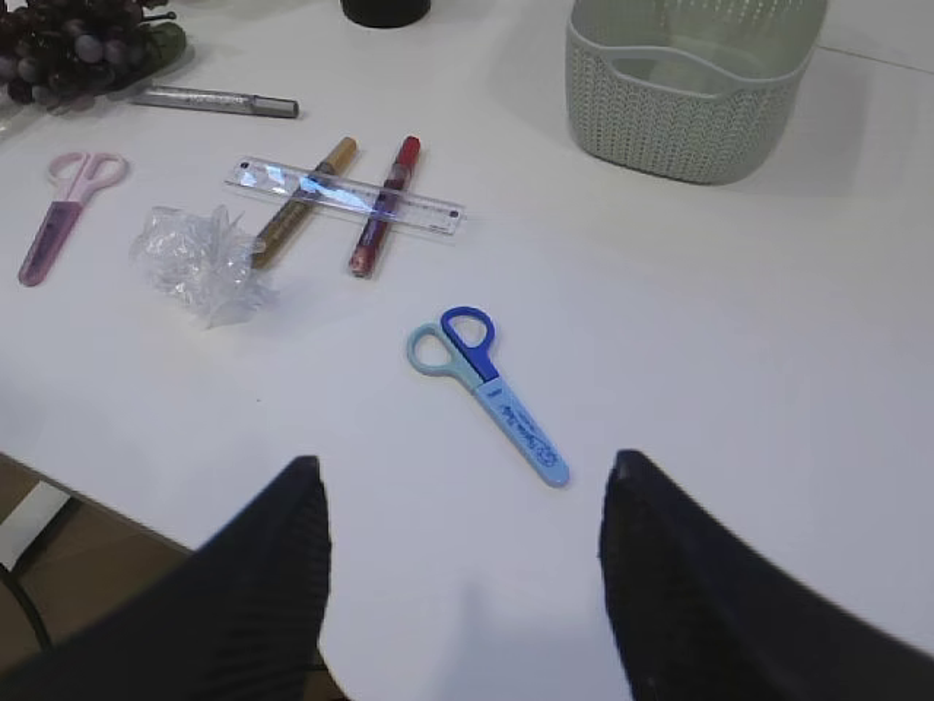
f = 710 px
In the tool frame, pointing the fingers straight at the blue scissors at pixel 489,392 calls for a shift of 0.018 meters to the right and 0.120 meters down.
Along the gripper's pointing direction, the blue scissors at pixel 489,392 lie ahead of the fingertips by 0.235 meters.
